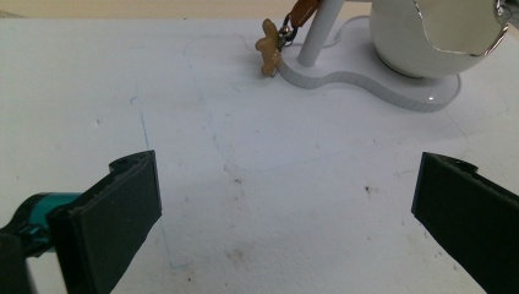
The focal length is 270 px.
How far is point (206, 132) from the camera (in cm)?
22.9
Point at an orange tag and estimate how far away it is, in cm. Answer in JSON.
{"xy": [300, 20], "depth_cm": 24.9}
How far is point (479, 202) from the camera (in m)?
0.061
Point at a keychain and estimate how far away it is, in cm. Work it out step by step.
Location: (278, 39)
Endpoints: (264, 20), (293, 38)
Apparent size = sqrt((293 - 264)**2 + (38 - 20)**2) = 34 px
Real size ~ 3.5 cm
Distance from the camera = focal length * real size / apparent size = 270 * 3.5 / 34 = 27.8 cm
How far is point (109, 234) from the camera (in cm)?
6.5
